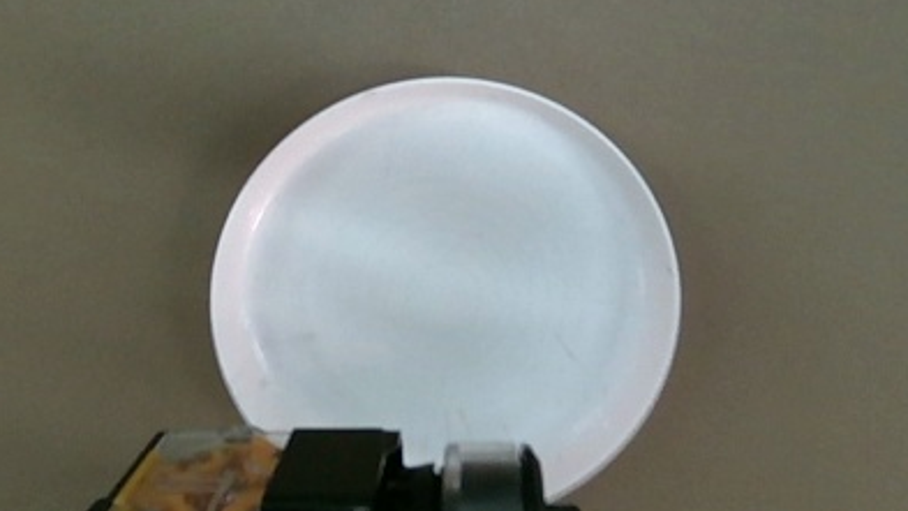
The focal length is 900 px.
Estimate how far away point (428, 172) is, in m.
0.35
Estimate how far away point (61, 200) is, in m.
0.36
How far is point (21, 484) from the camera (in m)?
0.39
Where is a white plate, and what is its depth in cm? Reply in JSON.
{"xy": [449, 264], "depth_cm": 36.4}
